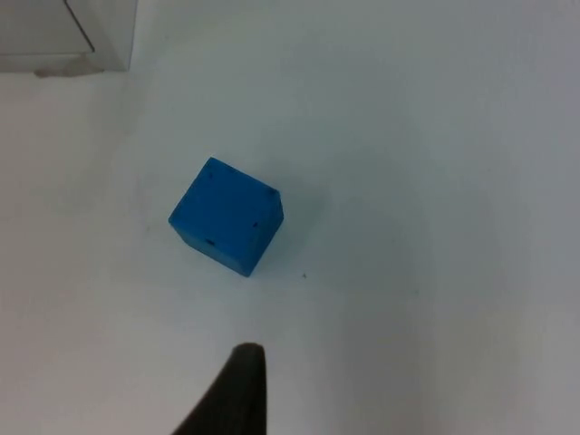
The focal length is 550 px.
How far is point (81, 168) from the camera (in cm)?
39.8
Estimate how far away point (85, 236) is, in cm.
38.0
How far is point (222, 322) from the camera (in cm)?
35.5
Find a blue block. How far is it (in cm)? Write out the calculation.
Position in the image: (228, 217)
Opposite edges: (186, 192), (271, 239)
Size in the image = sqrt((271 - 186)^2 + (239 - 192)^2) = 97 px
Physical size: about 6.3 cm
Depth = focal length * physical size / size in the image = 550 * 6.3 / 97 = 35.7 cm
